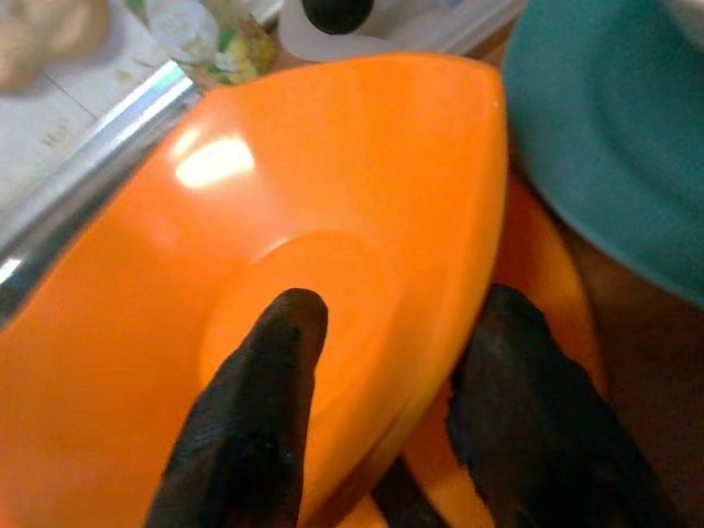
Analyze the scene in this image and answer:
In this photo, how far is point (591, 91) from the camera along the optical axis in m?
0.16

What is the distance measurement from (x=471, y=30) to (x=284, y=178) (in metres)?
0.13

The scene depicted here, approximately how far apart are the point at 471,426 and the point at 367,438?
0.061ft

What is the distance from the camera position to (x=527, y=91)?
163 millimetres

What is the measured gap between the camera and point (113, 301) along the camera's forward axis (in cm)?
20.7

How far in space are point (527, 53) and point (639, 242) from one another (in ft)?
0.32

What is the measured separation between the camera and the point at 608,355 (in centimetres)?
12.6

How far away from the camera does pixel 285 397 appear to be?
0.218ft

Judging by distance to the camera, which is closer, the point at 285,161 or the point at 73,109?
the point at 285,161

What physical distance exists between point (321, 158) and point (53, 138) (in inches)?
18.87

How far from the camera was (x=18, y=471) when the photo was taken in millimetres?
152

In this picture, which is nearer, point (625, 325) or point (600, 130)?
point (625, 325)

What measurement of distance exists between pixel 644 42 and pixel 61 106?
0.56 meters

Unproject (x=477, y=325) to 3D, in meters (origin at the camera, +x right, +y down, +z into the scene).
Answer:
(0.022, 0.012, 0.079)

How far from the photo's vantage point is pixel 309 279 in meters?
0.20

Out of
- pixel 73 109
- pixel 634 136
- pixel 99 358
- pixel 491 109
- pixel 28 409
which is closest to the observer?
pixel 491 109

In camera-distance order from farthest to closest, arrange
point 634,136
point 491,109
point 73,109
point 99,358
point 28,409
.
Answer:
point 73,109
point 99,358
point 28,409
point 634,136
point 491,109

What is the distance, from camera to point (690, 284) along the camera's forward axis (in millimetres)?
101

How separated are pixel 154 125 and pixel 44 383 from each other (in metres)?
0.36

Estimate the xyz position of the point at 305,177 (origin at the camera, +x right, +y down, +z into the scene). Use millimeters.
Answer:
(-22, -38, 204)

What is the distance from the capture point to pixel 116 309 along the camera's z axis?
0.21 m

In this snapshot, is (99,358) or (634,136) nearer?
(634,136)

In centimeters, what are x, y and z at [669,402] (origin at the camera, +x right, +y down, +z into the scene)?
(8.1, 3.6, 11.4)
